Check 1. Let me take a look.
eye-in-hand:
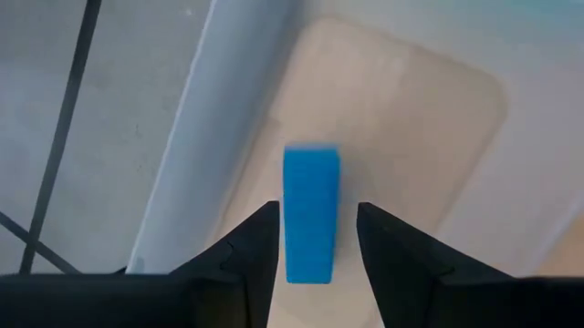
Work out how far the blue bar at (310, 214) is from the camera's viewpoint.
135mm

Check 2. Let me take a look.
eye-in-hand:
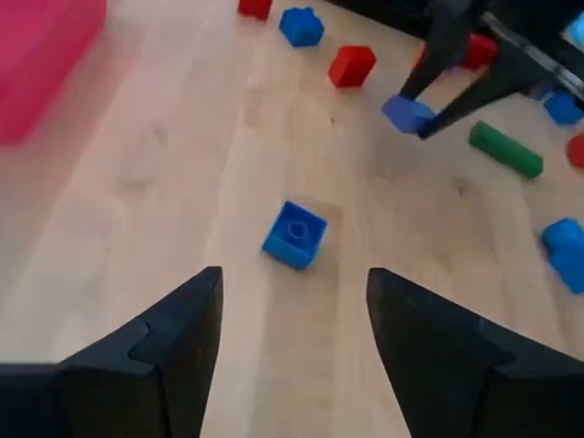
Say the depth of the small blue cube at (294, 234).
260mm

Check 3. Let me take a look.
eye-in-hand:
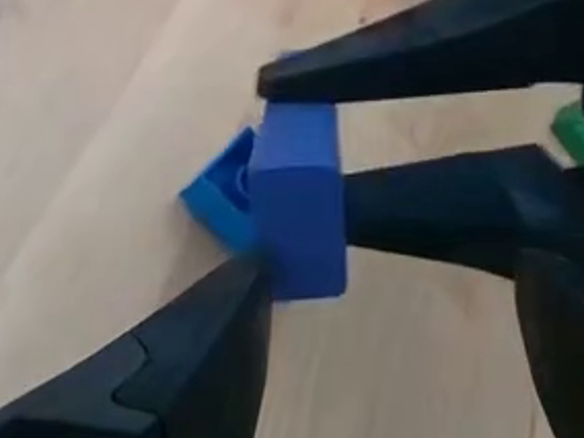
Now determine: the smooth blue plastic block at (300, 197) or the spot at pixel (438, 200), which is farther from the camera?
the spot at pixel (438, 200)

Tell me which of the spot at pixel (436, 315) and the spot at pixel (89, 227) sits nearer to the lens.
the spot at pixel (89, 227)

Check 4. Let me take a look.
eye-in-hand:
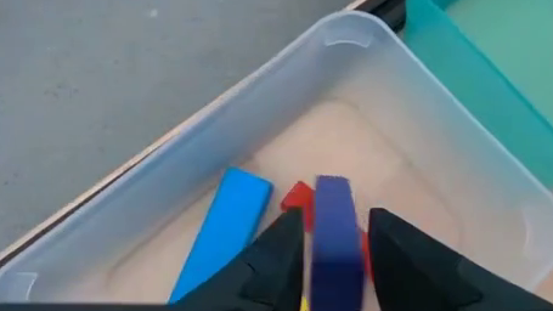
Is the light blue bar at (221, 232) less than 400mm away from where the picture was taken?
yes

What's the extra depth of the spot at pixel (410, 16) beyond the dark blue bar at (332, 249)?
99mm

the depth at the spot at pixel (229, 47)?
1133mm

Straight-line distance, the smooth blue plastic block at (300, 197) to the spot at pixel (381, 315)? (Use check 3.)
190mm

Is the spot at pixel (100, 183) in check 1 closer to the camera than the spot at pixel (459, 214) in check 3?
no

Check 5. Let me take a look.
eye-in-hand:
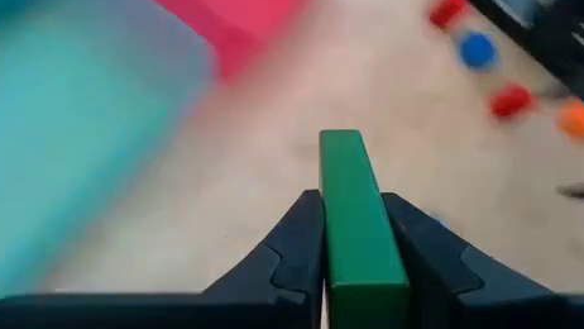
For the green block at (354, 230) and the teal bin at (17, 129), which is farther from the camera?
the teal bin

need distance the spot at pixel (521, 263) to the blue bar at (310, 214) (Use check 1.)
105mm

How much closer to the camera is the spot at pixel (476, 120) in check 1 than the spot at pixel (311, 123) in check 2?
206mm

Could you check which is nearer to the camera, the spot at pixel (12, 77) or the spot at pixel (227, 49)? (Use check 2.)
the spot at pixel (12, 77)

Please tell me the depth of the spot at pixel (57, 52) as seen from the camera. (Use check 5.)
252mm

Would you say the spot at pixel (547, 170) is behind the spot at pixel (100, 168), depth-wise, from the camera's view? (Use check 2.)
yes

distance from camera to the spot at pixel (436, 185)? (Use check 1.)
146mm

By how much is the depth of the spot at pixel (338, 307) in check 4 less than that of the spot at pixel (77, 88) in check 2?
194mm

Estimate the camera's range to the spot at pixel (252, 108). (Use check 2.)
327mm

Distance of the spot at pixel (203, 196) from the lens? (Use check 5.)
256mm

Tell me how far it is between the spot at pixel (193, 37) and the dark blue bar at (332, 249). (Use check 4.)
1150mm

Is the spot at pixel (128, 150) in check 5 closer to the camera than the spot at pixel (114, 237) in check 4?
no

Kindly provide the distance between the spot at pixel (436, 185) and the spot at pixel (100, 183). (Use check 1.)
1490mm

